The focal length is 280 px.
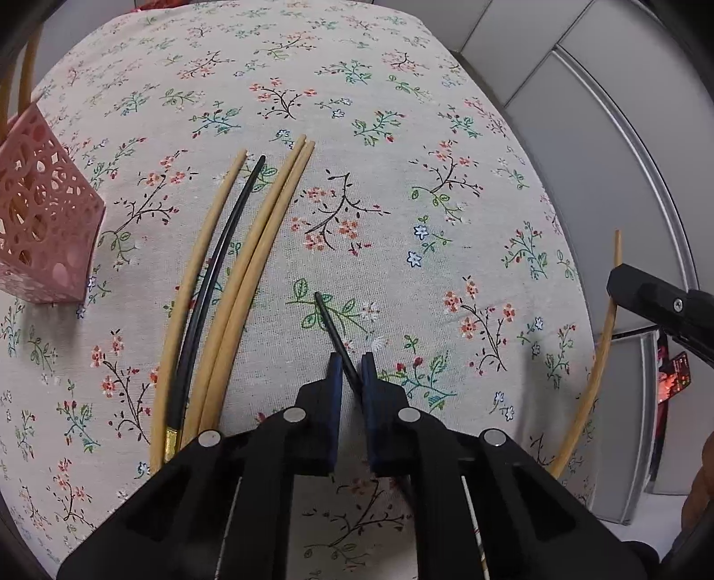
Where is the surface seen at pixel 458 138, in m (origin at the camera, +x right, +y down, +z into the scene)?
(0.088, -0.131, 0.190)

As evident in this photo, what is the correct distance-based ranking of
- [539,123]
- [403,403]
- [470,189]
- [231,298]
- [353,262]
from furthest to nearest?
[539,123]
[470,189]
[353,262]
[231,298]
[403,403]

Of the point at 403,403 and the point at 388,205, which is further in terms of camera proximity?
the point at 388,205

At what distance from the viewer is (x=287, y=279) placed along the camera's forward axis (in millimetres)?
132

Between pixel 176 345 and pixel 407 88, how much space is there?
0.874 feet

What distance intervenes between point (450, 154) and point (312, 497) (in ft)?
0.787

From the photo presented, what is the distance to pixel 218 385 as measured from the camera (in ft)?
0.360

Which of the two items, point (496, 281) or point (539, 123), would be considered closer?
point (496, 281)

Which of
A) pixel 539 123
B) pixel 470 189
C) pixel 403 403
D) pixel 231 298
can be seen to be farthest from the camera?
pixel 539 123

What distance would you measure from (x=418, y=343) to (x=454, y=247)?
63 millimetres

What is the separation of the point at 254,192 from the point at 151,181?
0.074 meters

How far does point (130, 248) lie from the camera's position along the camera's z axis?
4.64 inches

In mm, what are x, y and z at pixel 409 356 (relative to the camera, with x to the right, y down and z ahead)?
(29, 31, 135)

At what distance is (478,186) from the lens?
17.6cm

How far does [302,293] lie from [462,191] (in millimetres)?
130

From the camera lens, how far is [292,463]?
2.65 inches

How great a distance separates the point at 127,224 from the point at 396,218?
16.4 cm

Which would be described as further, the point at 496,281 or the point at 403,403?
the point at 496,281

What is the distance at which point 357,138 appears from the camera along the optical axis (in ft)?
0.546

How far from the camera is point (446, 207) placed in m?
0.164

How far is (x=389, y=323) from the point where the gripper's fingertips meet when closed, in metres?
0.028

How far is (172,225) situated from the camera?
0.127 m

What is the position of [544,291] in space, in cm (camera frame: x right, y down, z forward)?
(13.9, -0.2, 16.4)

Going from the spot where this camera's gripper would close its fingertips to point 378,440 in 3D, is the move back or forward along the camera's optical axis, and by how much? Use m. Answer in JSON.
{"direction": "back", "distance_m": 0.056}

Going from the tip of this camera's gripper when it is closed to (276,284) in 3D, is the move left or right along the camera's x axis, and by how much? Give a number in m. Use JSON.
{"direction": "left", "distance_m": 0.037}

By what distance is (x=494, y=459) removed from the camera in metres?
0.058

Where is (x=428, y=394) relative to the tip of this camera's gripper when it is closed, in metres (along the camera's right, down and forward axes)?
(0.039, 0.016, 0.000)
